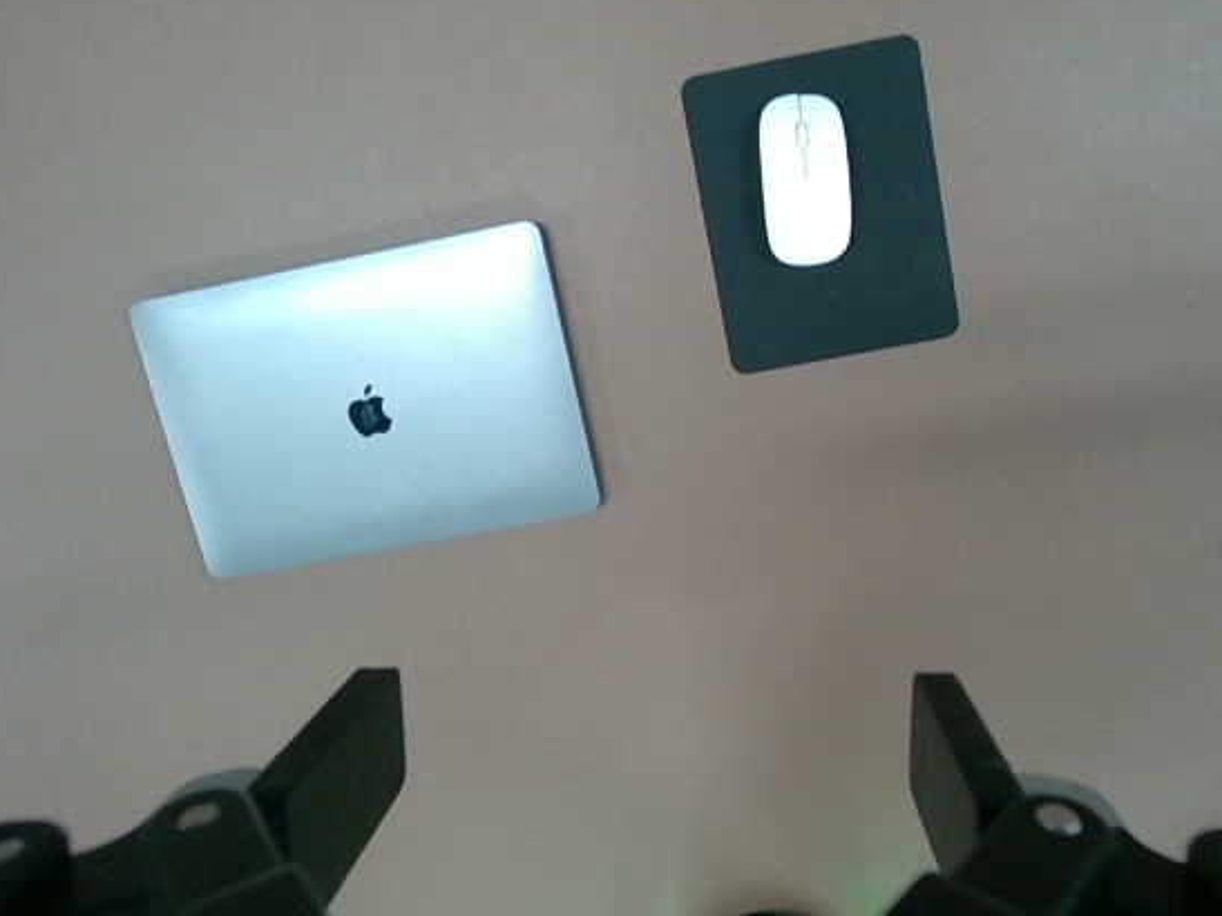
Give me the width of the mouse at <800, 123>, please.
About 0.056 m.
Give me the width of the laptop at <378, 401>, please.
About 0.211 m.
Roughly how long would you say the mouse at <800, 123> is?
About 0.112 m.
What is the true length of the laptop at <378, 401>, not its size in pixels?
About 0.305 m.
